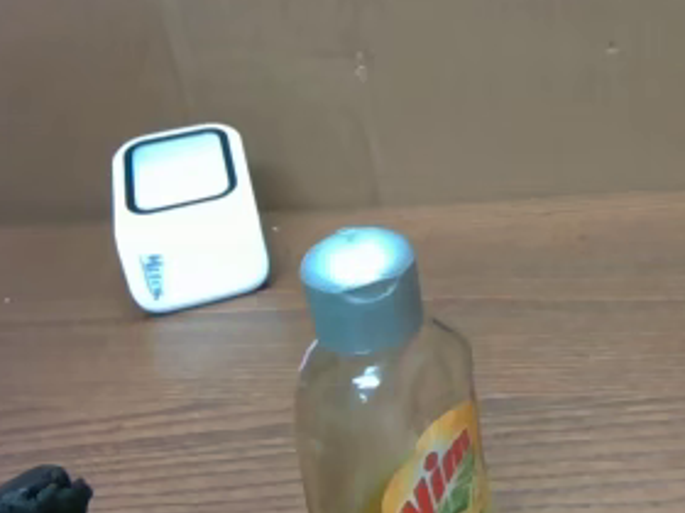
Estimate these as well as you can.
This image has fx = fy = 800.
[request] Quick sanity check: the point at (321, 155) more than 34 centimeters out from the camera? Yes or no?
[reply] Yes.
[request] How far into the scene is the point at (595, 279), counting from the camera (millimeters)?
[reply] 492
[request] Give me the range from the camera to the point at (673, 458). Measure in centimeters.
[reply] 34.2
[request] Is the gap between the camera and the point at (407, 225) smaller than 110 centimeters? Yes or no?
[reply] Yes.
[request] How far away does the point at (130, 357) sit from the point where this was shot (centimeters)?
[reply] 52.1
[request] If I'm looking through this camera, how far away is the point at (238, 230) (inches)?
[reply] 21.6
